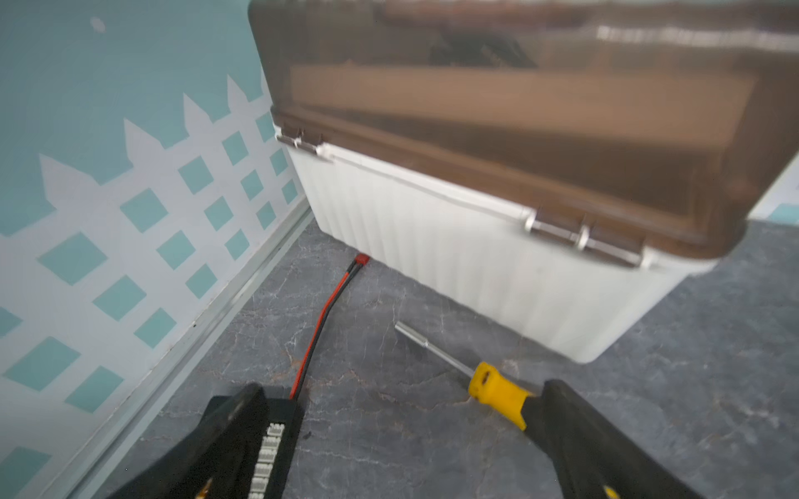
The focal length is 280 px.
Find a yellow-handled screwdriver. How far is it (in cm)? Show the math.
Pixel: (496, 387)
Endpoints: (395, 323), (521, 407)
Span in the image = sqrt((521 - 395)**2 + (407 - 323)**2) = 151 px
Actual span ~ 11.5 cm
Depth = focal length * actual span / span in the image = 280 * 11.5 / 151 = 21.3 cm
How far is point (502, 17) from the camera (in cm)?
13.5
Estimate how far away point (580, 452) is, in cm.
7.7
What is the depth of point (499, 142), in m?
0.165
